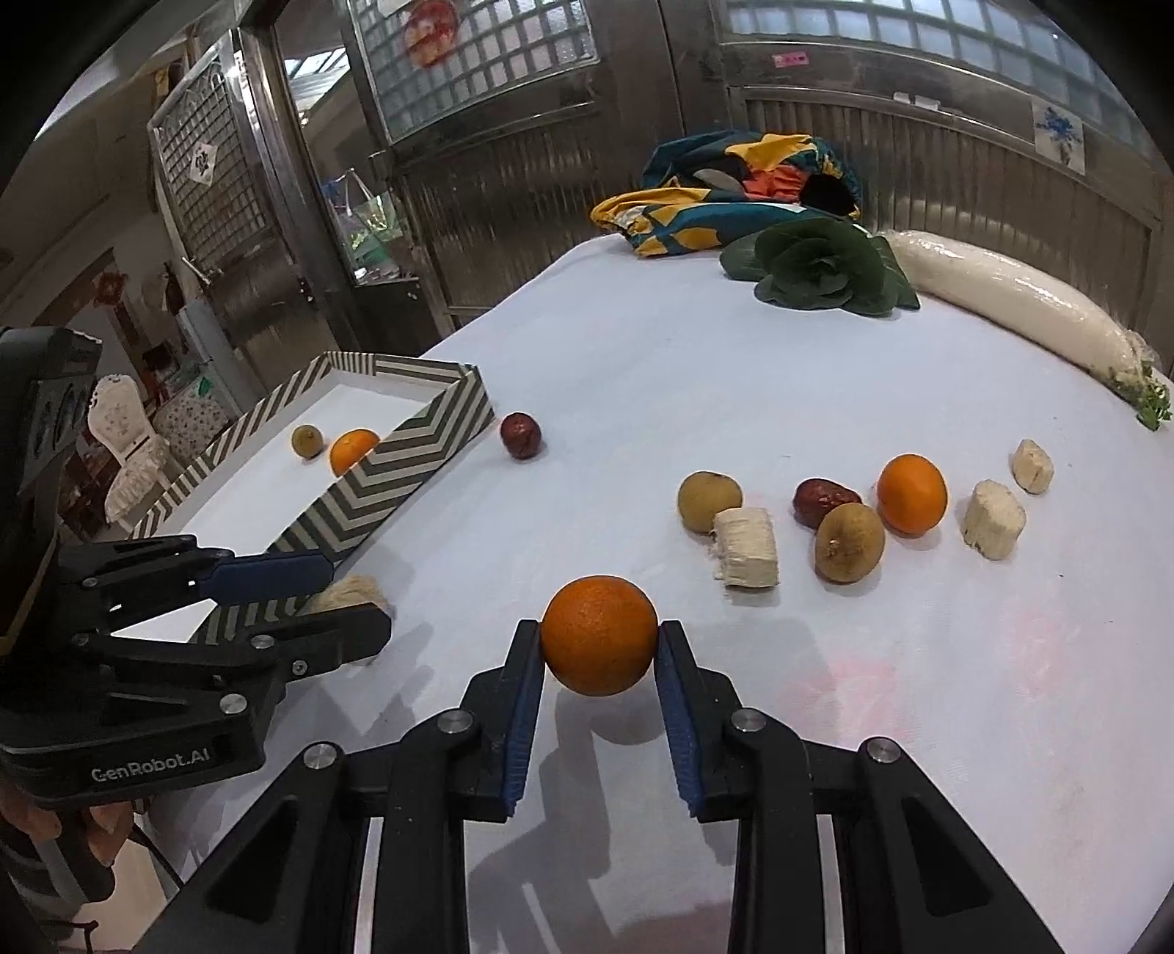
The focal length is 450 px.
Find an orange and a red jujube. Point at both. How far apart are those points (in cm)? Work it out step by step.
Orange: pixel (598, 635), depth ~ 10.7 cm
Red jujube: pixel (522, 434), depth ~ 22.0 cm
Difference in the image plane ~ 7.9 cm
Depth difference = 22.0 - 10.7 = 11.3 cm
Total distance = sqrt(difference in the image plane**2 + depth difference**2) = sqrt(7.9**2 + 11.3**2) = 13.8 cm
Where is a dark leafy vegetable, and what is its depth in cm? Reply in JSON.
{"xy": [822, 267], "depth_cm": 29.7}
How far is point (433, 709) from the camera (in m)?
0.146
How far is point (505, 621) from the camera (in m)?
0.166
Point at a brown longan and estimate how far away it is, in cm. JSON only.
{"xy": [306, 440], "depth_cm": 26.8}
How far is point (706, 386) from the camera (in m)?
0.245
